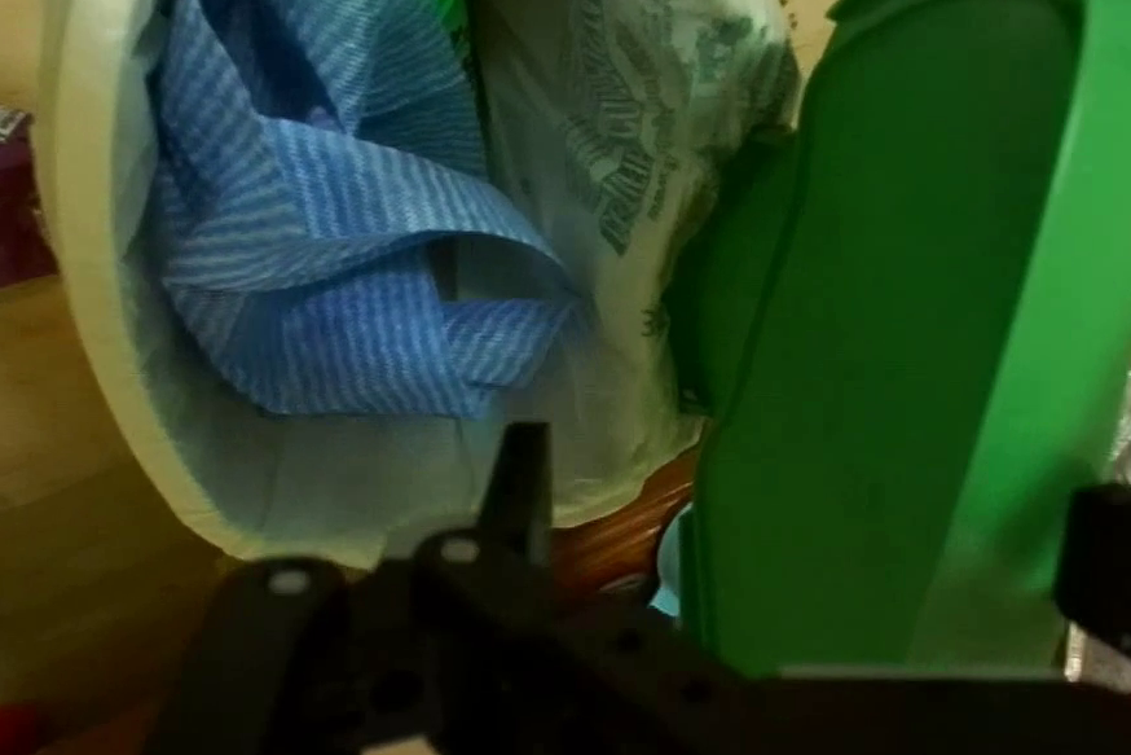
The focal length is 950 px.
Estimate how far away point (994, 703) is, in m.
0.092
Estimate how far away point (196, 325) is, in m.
0.316
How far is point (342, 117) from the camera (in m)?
0.312
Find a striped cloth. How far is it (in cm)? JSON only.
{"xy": [405, 341], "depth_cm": 36.1}
